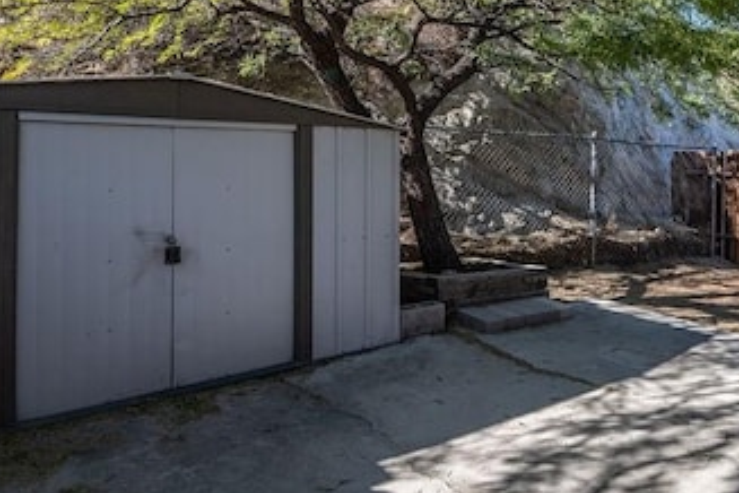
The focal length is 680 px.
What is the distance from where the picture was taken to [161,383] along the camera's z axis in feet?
16.3

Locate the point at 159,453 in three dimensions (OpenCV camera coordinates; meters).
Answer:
(-1.12, 1.11, 4.14)

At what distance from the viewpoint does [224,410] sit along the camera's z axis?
475 cm

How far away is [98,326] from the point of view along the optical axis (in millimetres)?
4663

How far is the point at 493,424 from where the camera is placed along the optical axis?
170 inches

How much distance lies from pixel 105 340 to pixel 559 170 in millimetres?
8284

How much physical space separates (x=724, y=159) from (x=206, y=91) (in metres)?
9.02

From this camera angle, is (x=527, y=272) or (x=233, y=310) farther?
(x=527, y=272)

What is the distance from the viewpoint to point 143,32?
6.62 metres

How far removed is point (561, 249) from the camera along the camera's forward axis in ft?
32.1

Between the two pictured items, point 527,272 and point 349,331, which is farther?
point 527,272

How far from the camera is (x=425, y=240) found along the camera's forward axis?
722cm

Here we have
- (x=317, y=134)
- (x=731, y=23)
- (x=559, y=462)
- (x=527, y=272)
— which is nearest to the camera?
(x=559, y=462)

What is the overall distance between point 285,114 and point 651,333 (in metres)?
3.82

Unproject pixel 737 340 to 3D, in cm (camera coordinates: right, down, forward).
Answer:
(333, 85, 588)

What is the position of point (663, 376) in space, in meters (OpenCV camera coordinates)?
(2.20, 0.97, 4.98)

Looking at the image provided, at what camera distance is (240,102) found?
5130 millimetres

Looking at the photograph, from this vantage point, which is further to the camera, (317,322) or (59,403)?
(317,322)

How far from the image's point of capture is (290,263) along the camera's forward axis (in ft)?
18.0

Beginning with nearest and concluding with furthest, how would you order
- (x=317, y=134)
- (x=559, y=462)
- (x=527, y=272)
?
(x=559, y=462)
(x=317, y=134)
(x=527, y=272)

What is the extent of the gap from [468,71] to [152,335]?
3964 millimetres

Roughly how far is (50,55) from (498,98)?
21.9 feet

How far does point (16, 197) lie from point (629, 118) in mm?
12160
